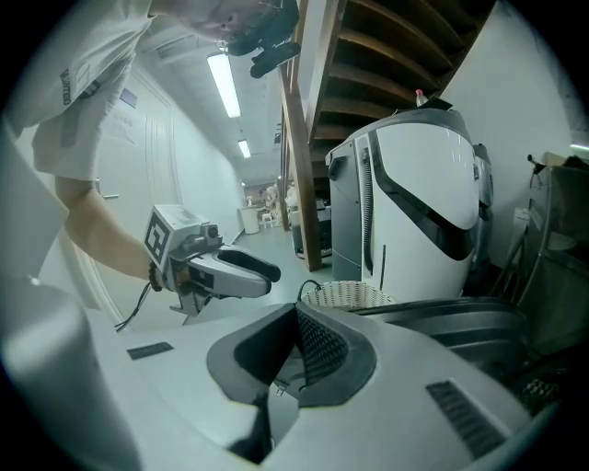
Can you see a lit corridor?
Yep.
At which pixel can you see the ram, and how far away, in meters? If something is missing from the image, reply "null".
null
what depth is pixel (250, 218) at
About 3.63 m.
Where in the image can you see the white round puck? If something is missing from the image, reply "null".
null
